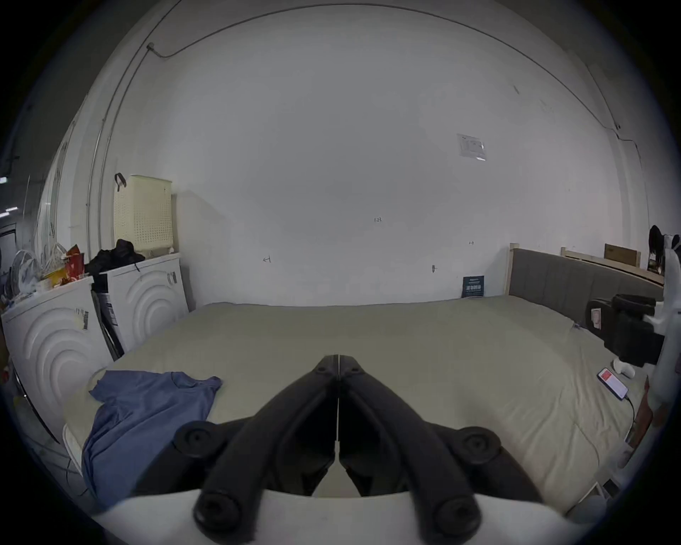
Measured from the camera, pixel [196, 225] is 1.09m away.
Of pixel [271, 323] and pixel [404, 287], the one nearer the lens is pixel [271, 323].
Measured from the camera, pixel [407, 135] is 0.96m away.
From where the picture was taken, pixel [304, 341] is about 0.72m away.
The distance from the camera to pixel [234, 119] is 0.93m.
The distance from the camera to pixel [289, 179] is 1.03m.
